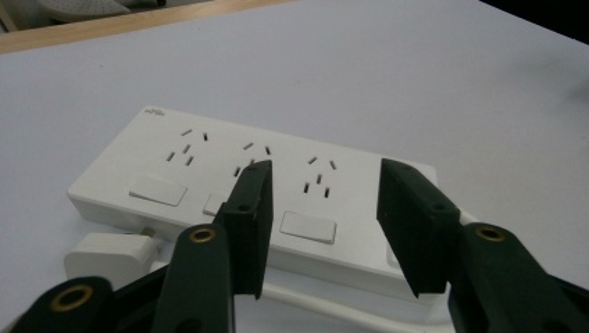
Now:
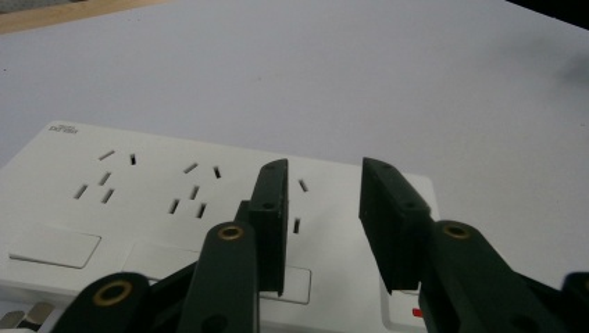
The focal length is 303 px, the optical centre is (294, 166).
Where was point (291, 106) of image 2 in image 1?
[324, 106]
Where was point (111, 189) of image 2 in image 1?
[191, 156]
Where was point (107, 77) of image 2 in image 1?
[176, 74]
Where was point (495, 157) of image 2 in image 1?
[496, 159]
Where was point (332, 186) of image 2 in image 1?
[355, 167]
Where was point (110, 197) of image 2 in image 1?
[191, 162]
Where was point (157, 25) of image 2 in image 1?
[214, 34]
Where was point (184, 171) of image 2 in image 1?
[243, 148]
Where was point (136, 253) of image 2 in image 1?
[212, 200]
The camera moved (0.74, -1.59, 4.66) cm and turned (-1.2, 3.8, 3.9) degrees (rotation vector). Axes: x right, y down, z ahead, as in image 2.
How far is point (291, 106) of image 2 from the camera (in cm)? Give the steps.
In image 1: (324, 106)
Lens distortion: small
With the camera's turn undone = (324, 106) rotated by (1.2, -3.8, -3.9) degrees = (300, 98)
Shift in x = 300 - 291 = 9 px, too small to triangulate
Depth ≈ 23.2 cm
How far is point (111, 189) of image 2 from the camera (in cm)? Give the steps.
In image 1: (191, 156)
Lens distortion: small
With the camera's turn undone = (191, 156) rotated by (1.2, -3.8, -3.9) degrees = (167, 157)
Shift in x = 167 - 111 = 56 px
Pixels from centre = 167 - 294 = -127 px
Depth = (focal length * move right - pixels from centre * move ahead) / shift = (303 * 0.74 - (-127) * 4.66) / 56 = (224.22 - (-591.82)) / 56 = 816.04 / 56 = 14.6 cm
